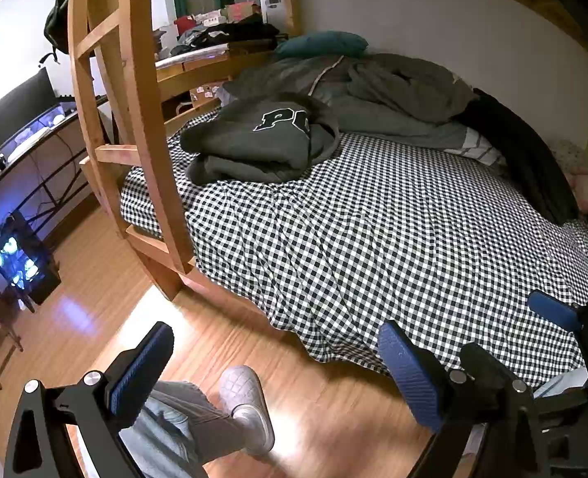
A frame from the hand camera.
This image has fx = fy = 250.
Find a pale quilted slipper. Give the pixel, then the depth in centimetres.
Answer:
(248, 408), 58.7 centimeters
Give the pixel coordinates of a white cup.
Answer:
White cup not found
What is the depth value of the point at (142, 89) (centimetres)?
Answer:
About 29.1 centimeters
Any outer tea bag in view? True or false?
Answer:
False
